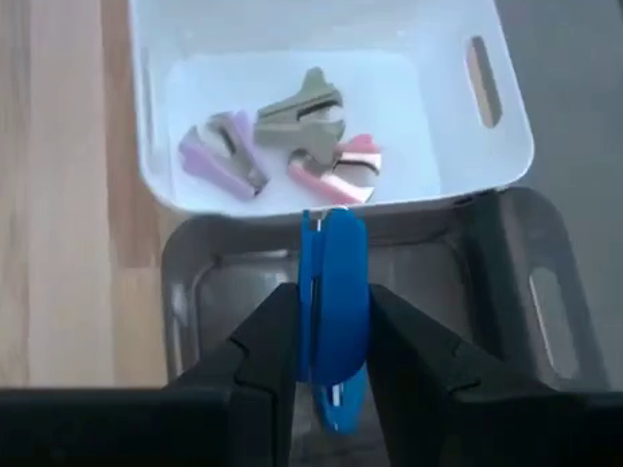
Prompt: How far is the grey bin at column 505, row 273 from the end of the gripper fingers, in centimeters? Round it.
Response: Distance is 20 cm.

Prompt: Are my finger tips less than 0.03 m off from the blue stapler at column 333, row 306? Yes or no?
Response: yes

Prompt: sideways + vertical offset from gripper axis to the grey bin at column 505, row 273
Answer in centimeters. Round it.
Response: Move the gripper 12 cm right and 7 cm down.

